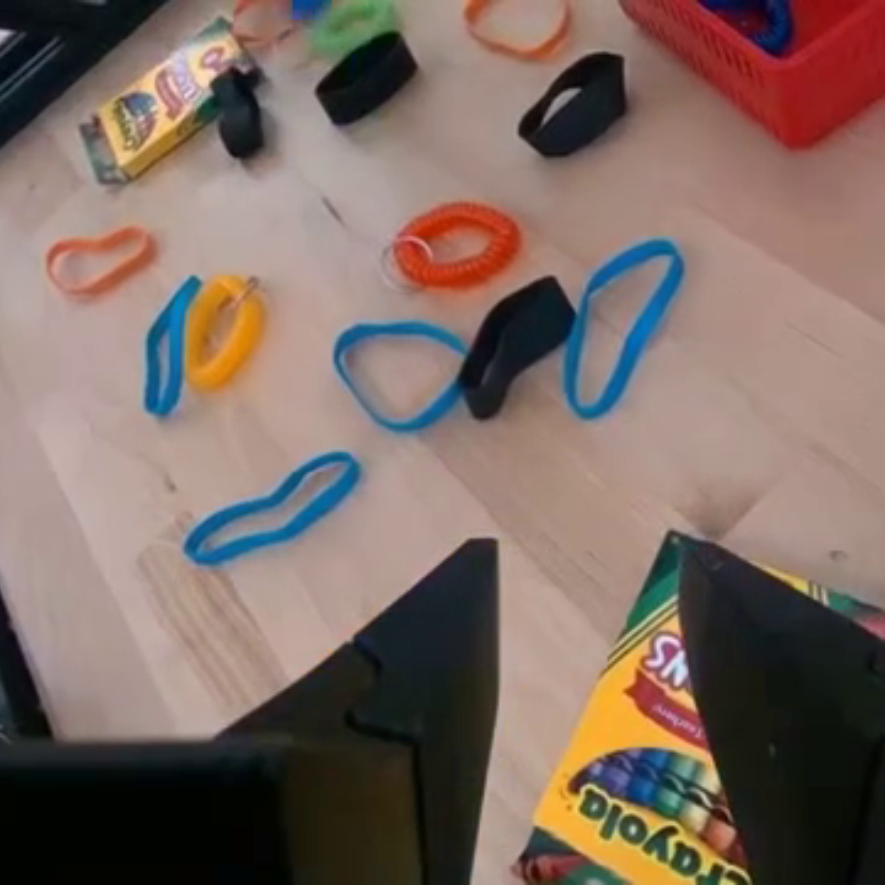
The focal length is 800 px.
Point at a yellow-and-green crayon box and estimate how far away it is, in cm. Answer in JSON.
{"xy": [153, 114], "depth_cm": 46.8}
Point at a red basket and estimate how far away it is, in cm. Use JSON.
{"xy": [869, 40], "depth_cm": 26.9}
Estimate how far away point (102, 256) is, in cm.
44.3
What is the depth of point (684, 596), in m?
0.107
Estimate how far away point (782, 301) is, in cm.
28.6
